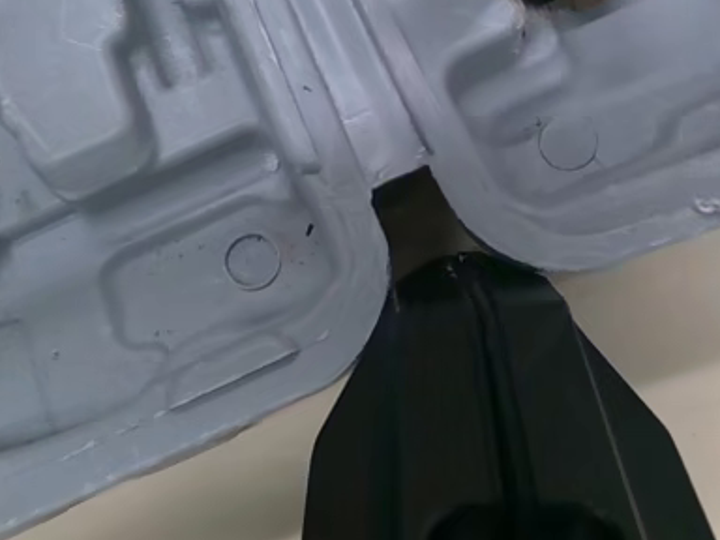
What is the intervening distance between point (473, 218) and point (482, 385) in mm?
23

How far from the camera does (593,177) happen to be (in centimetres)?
9.4

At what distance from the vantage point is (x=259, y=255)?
9.8 centimetres

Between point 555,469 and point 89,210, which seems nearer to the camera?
point 555,469

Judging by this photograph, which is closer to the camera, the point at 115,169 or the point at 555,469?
the point at 555,469

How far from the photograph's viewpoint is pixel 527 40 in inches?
3.90

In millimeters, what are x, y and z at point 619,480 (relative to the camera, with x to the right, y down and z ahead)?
(22, 17, 62)

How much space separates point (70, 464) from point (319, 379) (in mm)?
30

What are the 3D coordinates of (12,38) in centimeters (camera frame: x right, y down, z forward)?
(-4.9, -3.3, 10.3)

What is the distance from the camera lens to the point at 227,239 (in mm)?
99

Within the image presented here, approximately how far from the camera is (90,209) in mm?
103

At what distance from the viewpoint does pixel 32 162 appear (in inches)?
3.94

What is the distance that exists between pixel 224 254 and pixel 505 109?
0.042 m

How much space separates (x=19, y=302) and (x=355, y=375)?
0.176ft

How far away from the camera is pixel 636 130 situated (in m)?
0.095

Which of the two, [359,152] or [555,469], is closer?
[555,469]

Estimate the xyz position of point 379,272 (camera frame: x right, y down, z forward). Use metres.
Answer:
(0.002, 0.000, 0.086)

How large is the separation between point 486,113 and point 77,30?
5.8cm

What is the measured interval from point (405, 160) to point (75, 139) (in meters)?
0.046

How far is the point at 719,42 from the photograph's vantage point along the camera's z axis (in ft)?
0.315

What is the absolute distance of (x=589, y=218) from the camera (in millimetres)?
86
